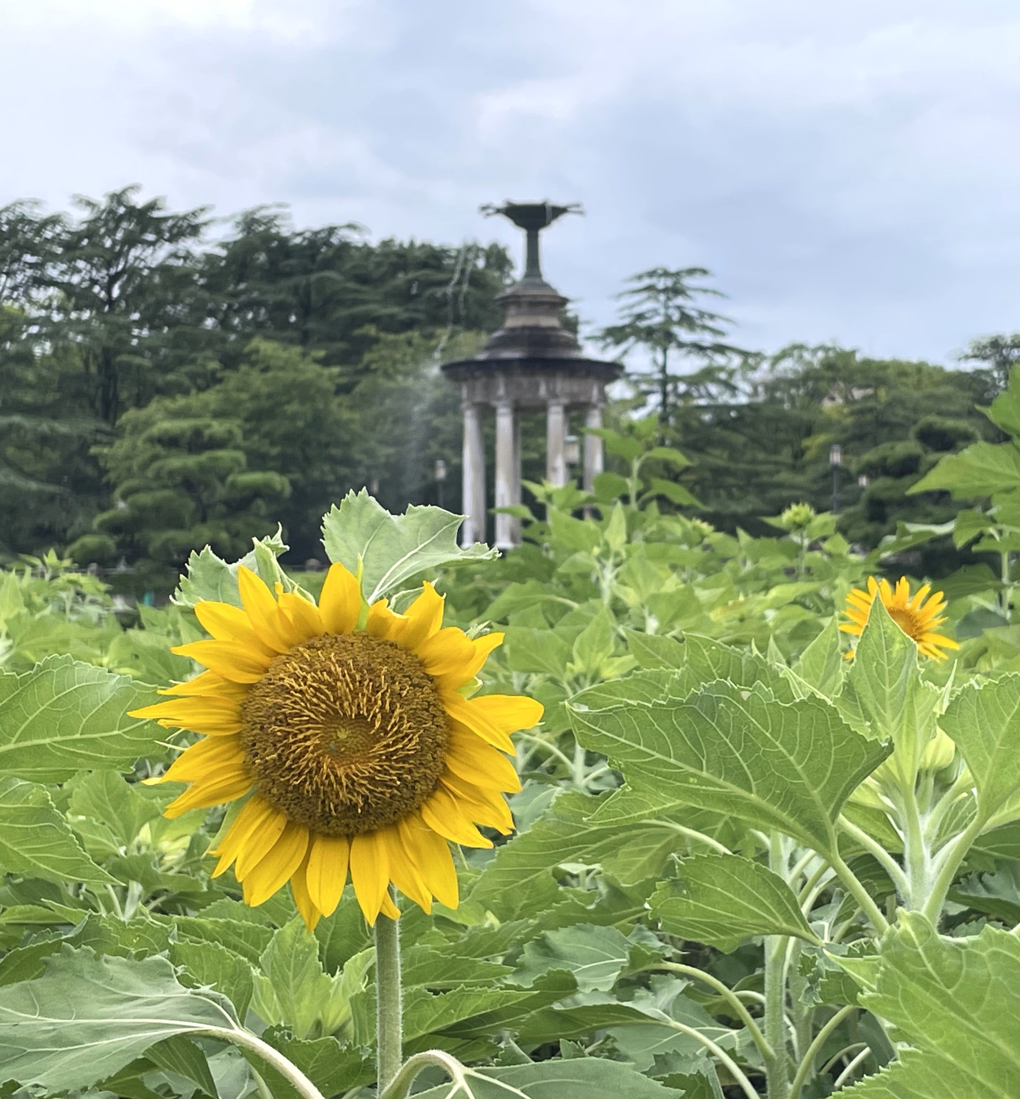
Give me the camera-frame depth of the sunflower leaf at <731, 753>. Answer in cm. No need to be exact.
91cm.
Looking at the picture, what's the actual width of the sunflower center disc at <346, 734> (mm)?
98mm.
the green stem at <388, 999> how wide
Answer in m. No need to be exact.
0.01m.
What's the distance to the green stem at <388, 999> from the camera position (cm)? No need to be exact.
89cm.
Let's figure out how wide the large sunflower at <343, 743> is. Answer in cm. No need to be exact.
18cm.
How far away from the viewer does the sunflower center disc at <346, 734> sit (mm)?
908mm.
